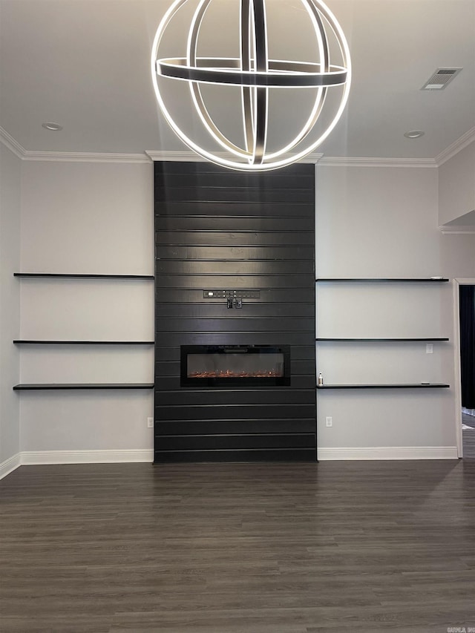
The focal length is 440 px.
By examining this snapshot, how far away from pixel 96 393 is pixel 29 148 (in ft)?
8.56

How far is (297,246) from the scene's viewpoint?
185 inches

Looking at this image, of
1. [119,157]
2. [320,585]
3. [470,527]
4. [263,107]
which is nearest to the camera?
[263,107]

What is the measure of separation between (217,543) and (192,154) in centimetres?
364

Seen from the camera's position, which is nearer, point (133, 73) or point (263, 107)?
point (263, 107)

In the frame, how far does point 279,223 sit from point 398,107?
156 centimetres

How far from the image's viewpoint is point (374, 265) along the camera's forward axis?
4.84 metres

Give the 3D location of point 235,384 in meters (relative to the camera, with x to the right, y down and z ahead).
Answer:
(-0.02, 0.71, 4.64)

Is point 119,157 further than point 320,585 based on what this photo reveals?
Yes

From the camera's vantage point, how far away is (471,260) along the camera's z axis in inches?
193

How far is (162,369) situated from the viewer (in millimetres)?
4590

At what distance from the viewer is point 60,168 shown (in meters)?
4.65

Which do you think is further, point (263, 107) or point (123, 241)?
point (123, 241)

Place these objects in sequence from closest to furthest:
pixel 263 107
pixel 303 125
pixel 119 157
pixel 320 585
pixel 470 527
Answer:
pixel 263 107, pixel 320 585, pixel 470 527, pixel 303 125, pixel 119 157

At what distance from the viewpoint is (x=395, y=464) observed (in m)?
4.52

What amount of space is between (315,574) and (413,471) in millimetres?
2207

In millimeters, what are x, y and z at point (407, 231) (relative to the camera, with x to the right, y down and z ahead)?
(1882, -935, 4859)

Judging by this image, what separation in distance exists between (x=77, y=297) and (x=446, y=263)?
404 centimetres

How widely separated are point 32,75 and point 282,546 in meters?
3.68

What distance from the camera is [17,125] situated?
3949 millimetres

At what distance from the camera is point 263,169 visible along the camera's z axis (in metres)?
2.15

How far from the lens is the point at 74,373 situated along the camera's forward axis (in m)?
4.62

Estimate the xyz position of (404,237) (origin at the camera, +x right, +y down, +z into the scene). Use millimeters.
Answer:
(1849, -877, 4859)
